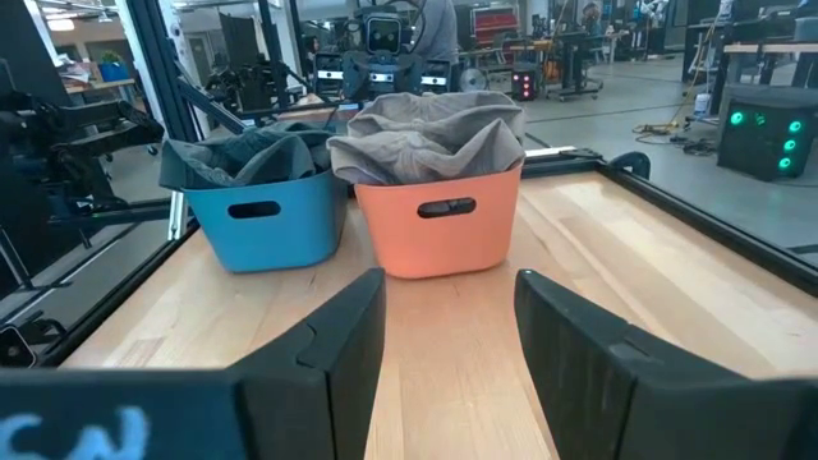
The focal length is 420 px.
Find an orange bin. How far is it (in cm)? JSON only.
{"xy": [441, 222], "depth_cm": 45.0}
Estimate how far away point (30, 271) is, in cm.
263.4
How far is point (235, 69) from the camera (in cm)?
219.9
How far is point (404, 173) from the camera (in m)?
0.428
